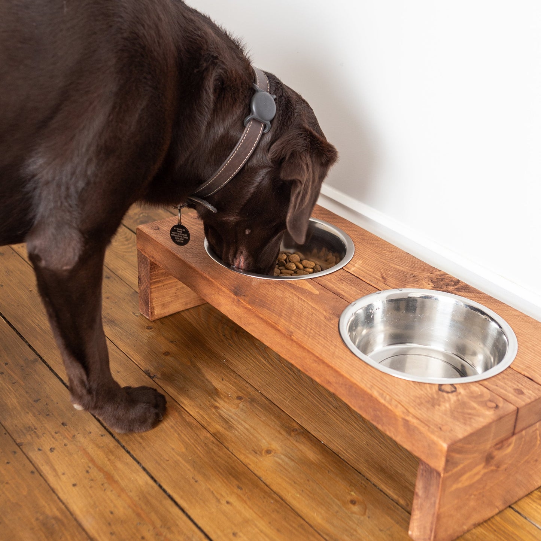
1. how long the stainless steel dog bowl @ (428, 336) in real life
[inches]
8.3
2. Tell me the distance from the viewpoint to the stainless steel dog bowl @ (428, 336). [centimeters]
115.4
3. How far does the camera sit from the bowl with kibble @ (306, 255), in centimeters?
132.6
